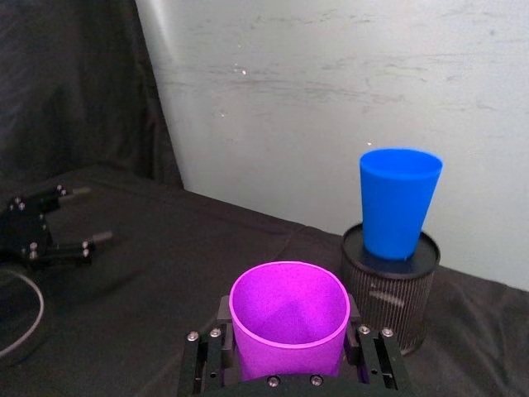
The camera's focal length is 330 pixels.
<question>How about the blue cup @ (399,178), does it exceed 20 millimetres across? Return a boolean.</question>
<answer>True</answer>
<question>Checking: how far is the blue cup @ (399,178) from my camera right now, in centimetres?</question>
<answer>23.5</answer>
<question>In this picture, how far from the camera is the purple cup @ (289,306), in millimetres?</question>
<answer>161</answer>
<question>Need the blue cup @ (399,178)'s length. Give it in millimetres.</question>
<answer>97</answer>
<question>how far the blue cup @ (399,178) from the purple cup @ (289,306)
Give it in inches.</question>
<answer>5.2</answer>
